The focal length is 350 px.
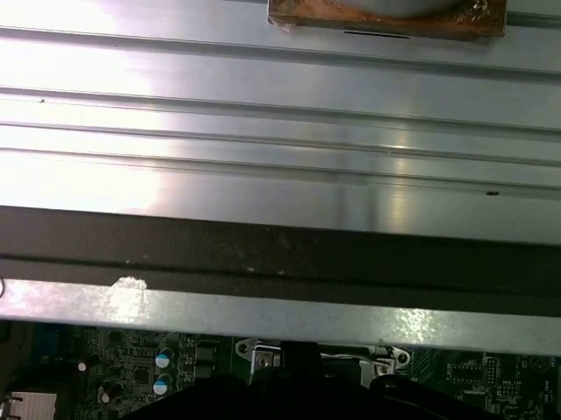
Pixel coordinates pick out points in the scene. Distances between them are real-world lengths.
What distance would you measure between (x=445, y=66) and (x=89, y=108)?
0.243 meters

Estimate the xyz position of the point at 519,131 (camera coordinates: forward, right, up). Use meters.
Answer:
(0.239, 0.167, 0.057)

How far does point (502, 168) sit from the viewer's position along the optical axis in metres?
0.241

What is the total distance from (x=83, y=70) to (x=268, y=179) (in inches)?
5.67

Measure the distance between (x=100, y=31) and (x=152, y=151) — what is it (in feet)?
0.286

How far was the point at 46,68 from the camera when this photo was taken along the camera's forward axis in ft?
0.756

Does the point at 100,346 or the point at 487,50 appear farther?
the point at 487,50

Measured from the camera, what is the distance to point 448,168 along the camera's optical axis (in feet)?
0.787

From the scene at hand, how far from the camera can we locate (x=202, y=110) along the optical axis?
0.234 metres

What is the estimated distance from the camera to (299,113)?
0.768ft

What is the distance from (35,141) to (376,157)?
0.232m

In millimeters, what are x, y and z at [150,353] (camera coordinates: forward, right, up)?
(201, -75, -82)

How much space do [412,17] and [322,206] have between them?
13.9 centimetres

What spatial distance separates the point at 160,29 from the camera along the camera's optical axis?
231 mm

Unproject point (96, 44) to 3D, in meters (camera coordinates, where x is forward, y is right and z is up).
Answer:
(0.231, -0.122, 0.114)

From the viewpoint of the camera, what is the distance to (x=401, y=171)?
0.239 meters

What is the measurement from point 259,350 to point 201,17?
0.217 m

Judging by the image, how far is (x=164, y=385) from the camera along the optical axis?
0.194m

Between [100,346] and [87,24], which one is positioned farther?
[87,24]

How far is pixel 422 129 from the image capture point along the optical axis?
0.237 metres
